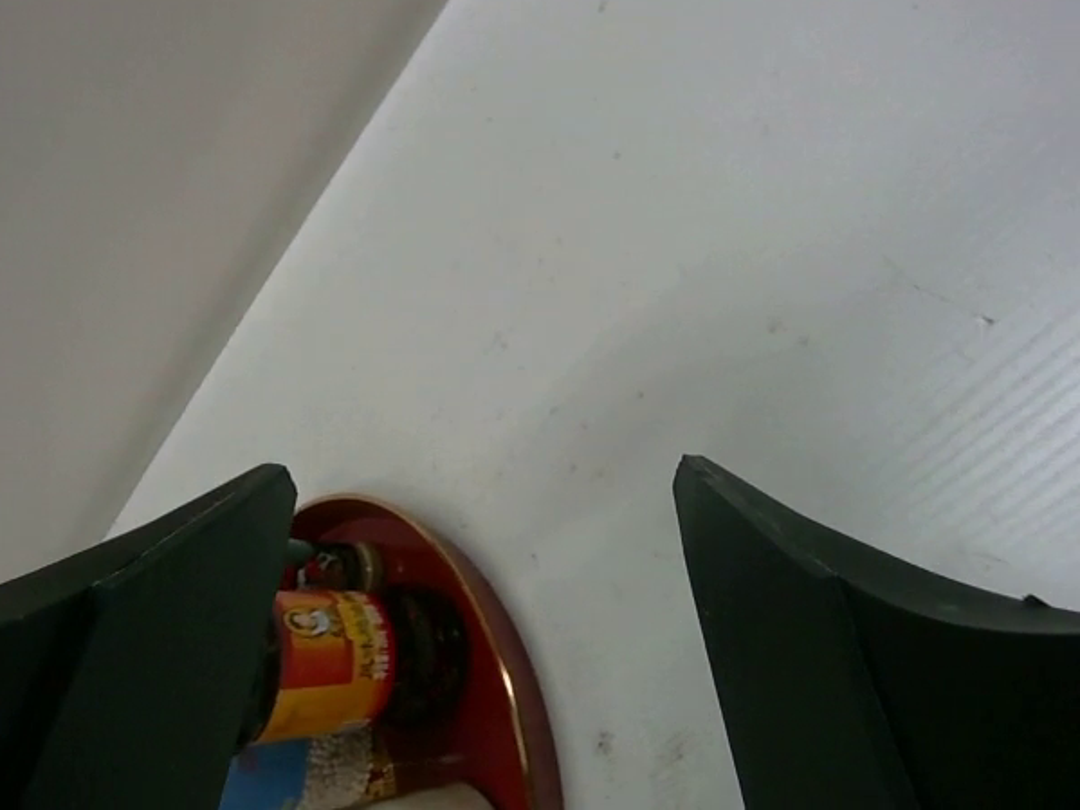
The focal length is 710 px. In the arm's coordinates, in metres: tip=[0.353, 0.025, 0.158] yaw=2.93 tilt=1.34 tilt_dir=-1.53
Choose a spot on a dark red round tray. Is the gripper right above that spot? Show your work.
Dark red round tray: pixel (500, 742)
Spot straight below the gripper: (792, 535)
Offset right in the image ≈ -0.141 m
Offset up in the image ≈ -0.072 m
Image right, in the arm's axes = (cos(yaw), sin(yaw)) = (cos(2.93), sin(2.93)) = (-0.978, 0.210)
Image up, in the arm's axes = (-sin(yaw), cos(yaw)) = (-0.210, -0.978)
Move = offset right * image right + offset up * image up = -0.141 * (-0.978, 0.210) + (-0.072) * (-0.210, -0.978) = (0.153, 0.041) m
Goal = tip + move = (0.353, 0.025) + (0.153, 0.041) = (0.506, 0.066) m
Distance to move = sqrt(0.153^2 + 0.041^2) = 0.158 m
Lined up (within 0.02 m)? 0.158 >= 0.02, so no
